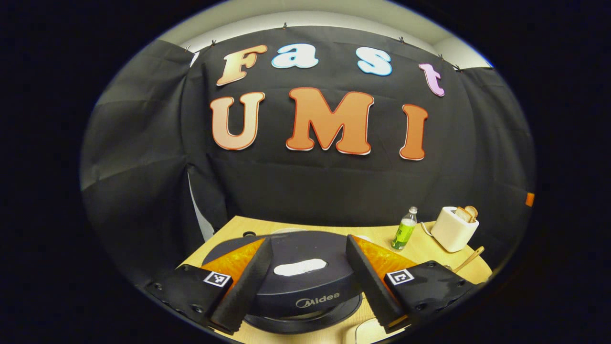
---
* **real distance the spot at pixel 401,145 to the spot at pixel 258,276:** 719 mm
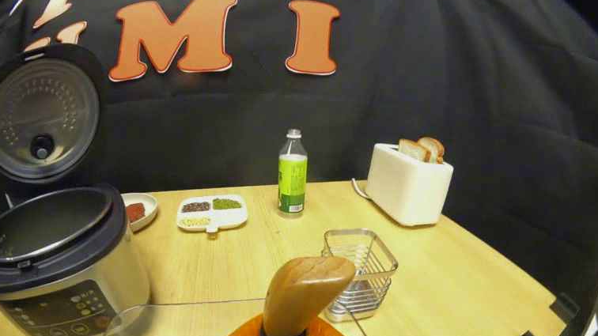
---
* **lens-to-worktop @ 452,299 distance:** 297 mm
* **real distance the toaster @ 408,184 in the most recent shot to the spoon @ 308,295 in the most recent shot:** 482 mm
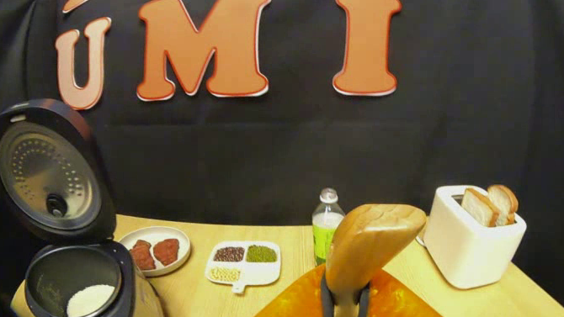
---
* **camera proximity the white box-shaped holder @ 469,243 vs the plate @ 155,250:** the white box-shaped holder
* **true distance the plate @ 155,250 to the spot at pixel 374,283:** 622 mm
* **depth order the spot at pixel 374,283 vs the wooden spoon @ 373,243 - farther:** the spot at pixel 374,283
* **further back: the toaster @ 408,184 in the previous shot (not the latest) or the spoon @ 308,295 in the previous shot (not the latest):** the toaster
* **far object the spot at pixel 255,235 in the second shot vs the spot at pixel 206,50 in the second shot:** the spot at pixel 206,50 in the second shot
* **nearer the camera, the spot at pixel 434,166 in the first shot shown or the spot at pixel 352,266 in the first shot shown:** the spot at pixel 352,266 in the first shot shown
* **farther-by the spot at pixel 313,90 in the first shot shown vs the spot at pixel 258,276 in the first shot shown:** 480 mm
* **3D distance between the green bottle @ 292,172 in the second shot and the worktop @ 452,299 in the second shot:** 420 mm
